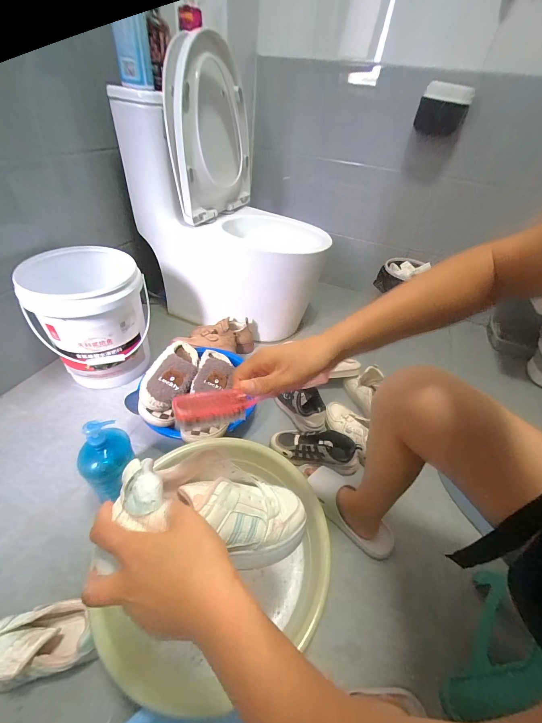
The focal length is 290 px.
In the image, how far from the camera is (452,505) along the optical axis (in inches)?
29.27

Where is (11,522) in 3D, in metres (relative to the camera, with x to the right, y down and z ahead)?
(-0.571, 0.354, 0.648)

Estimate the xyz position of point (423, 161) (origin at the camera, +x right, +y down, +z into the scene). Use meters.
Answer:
(0.554, -0.725, 1.067)

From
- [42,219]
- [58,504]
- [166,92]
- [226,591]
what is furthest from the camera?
[42,219]

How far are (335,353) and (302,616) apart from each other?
0.458 meters

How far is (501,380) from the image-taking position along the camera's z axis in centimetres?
115.1

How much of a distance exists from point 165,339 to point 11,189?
2.249 ft

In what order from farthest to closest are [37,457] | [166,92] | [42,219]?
[42,219] > [166,92] > [37,457]

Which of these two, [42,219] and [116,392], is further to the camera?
[42,219]

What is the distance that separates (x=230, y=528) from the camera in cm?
29.8

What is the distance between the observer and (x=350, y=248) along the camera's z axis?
1.314 meters

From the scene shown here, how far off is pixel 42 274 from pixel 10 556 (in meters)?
0.776

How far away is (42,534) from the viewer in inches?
25.11

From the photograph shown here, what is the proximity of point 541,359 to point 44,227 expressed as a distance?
6.160ft

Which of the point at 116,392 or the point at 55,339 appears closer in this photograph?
the point at 55,339

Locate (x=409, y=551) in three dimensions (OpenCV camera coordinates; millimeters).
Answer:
(316, 433, 669)

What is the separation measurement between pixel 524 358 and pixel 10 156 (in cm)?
200.1

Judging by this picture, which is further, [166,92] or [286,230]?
[286,230]

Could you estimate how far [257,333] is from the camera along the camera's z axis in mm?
1136

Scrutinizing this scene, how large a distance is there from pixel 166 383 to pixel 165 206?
60.8 cm

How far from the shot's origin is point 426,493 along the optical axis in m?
0.765

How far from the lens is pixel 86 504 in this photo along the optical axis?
686 millimetres

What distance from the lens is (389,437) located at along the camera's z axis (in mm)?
470
